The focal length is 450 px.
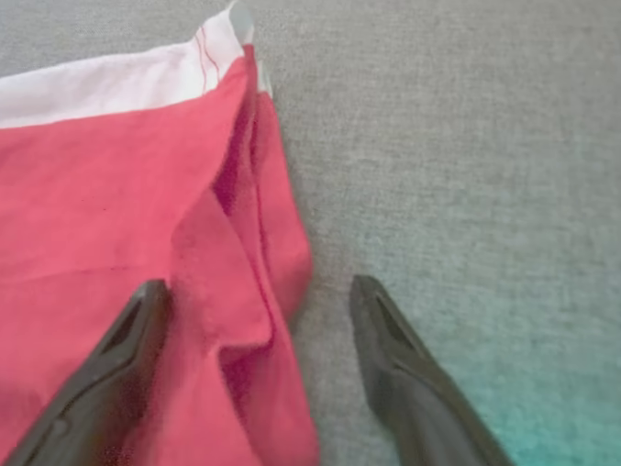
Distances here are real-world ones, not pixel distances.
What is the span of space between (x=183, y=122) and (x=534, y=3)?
0.121 m

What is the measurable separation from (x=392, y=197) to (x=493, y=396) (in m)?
0.050

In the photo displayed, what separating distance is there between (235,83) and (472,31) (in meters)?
0.080

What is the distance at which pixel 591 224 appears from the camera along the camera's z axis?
10.4 centimetres

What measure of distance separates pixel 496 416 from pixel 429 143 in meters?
0.069

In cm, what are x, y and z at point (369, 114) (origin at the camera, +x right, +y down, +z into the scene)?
(1.6, -3.4, 13.5)

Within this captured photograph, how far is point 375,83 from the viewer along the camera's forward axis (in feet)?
0.466

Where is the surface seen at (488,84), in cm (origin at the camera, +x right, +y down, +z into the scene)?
(4.9, -4.1, 13.6)

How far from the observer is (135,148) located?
0.406 ft

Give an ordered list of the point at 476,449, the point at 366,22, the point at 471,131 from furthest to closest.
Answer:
the point at 366,22, the point at 471,131, the point at 476,449

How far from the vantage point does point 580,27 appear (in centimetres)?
14.7

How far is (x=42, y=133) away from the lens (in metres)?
0.128

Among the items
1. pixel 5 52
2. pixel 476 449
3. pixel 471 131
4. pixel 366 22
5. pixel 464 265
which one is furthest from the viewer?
pixel 5 52

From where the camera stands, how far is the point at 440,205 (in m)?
0.112

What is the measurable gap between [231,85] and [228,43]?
18 millimetres

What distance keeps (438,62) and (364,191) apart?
5.5cm

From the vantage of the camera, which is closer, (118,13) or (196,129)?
(196,129)

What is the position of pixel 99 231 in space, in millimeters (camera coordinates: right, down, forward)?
(-54, 0, 110)

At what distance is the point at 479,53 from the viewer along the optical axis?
0.145m

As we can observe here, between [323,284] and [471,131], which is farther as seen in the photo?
[471,131]

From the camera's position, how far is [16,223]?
0.113 meters

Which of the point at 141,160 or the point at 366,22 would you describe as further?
the point at 366,22

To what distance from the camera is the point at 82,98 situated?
0.441 feet
